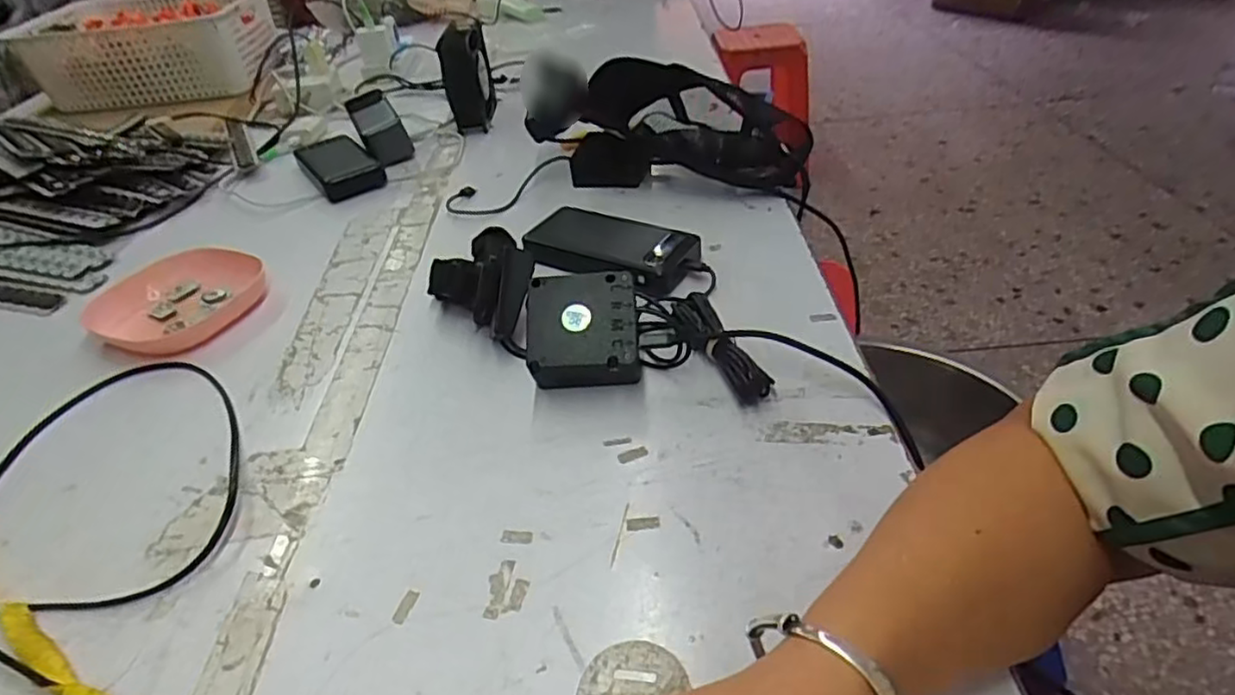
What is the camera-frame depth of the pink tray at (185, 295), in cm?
62.2
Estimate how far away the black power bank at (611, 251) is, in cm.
61.4
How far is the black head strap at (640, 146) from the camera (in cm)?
73.9
